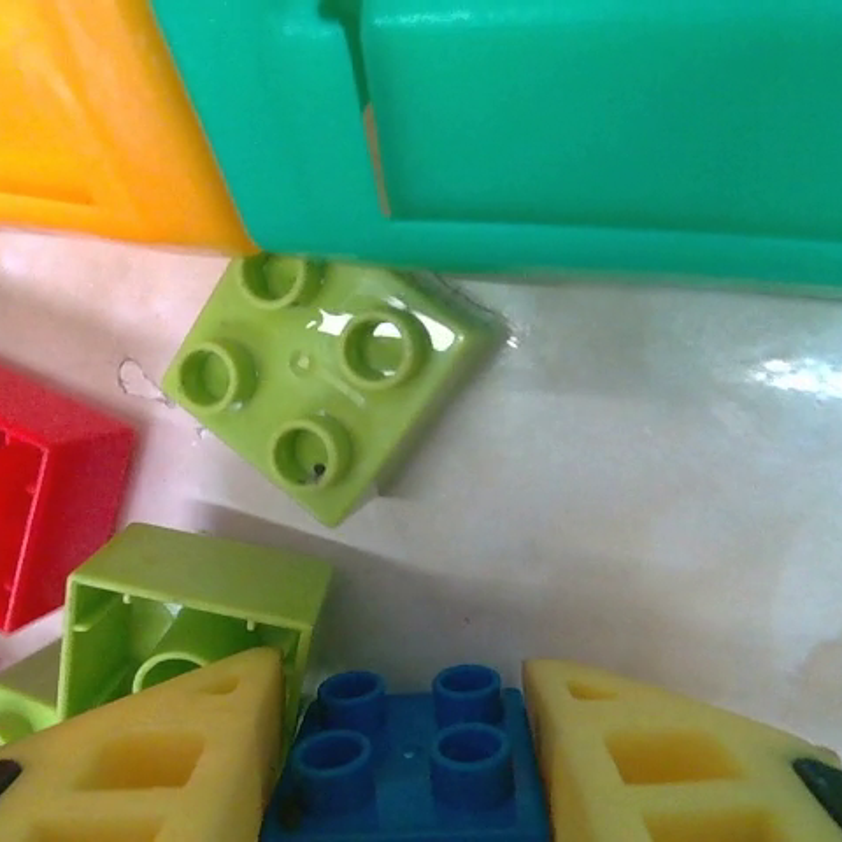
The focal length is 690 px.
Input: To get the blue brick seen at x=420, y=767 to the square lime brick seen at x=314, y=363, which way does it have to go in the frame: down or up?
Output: up
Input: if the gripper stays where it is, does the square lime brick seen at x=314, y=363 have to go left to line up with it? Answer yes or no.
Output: no
